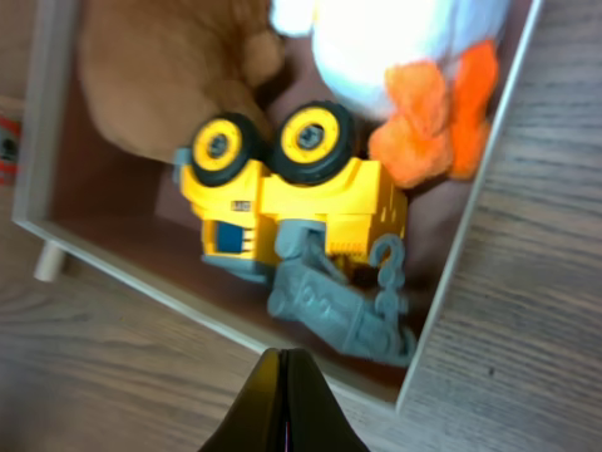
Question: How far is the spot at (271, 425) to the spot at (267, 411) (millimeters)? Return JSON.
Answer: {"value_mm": 2}

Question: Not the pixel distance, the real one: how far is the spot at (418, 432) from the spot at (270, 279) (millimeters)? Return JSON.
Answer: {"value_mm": 117}

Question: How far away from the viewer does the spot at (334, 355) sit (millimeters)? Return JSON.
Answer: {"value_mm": 146}

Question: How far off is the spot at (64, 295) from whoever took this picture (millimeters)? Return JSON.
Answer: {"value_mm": 322}

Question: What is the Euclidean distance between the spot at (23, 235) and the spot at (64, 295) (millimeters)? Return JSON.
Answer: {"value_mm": 72}

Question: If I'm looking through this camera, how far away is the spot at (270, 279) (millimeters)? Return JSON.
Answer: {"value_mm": 173}

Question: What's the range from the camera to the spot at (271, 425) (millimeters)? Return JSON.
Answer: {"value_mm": 63}

